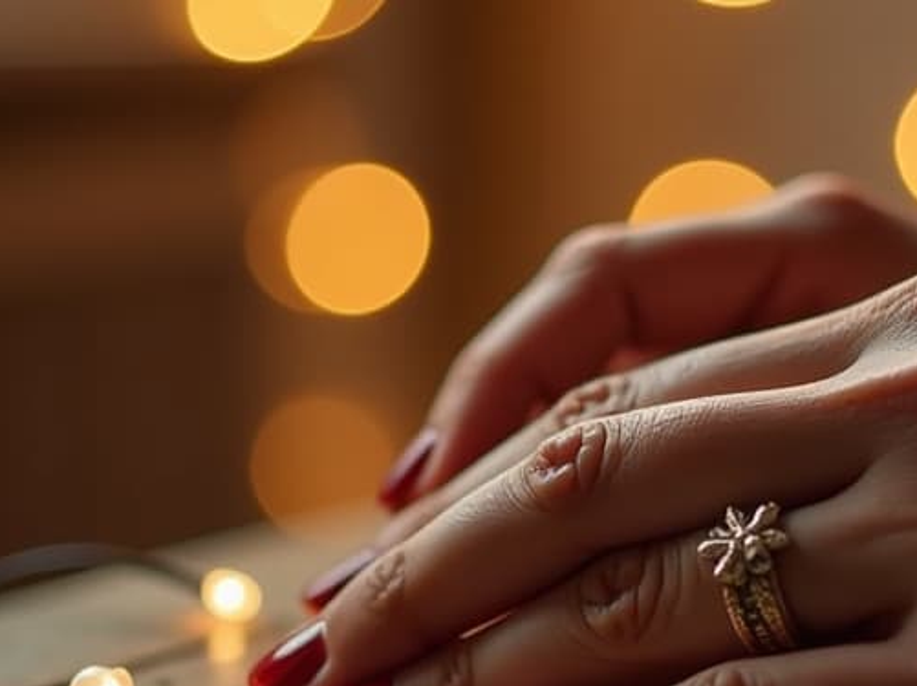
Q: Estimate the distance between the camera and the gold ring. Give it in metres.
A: 0.332 meters
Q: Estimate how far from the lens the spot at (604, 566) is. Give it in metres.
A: 0.346 meters
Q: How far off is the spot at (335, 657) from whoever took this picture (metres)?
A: 0.363 meters
